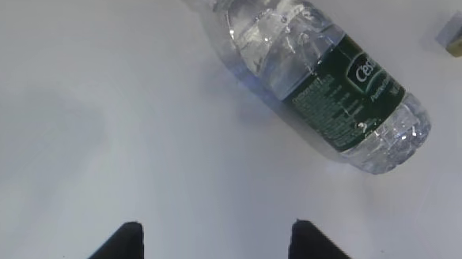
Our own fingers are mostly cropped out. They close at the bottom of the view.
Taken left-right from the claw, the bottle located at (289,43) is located 4.7 cm right.
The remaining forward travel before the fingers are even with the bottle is 15.2 cm.
